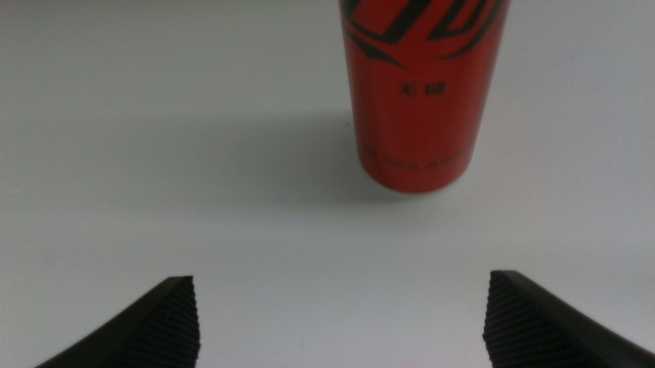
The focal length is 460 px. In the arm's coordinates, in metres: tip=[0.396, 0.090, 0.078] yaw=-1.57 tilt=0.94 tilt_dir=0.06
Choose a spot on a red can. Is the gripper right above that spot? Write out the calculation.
Red can: at (422, 42)
Spot straight below the gripper: below the picture
Gap right in the picture: about 0.025 m
Gap up in the picture: about 0.075 m
Picture right, in the arm's axes = (cos(yaw), sin(yaw)) = (cos(-1.57), sin(-1.57)) = (0.001, -1.000)
Picture up, in the arm's axes = (-sin(yaw), cos(yaw)) = (1.000, 0.001)
Move = gap right * picture right + gap up * picture up = 0.025 * (0.001, -1.000) + 0.075 * (1.000, 0.001) = (0.075, -0.025) m
New position = tip + move = (0.396, 0.090) + (0.075, -0.025) = (0.471, 0.065) m
Length of the move = sqrt(0.075^2 + (-0.025)^2) = 0.079 m
Lined up (within 0.02 m)? 0.079 >= 0.02, so no
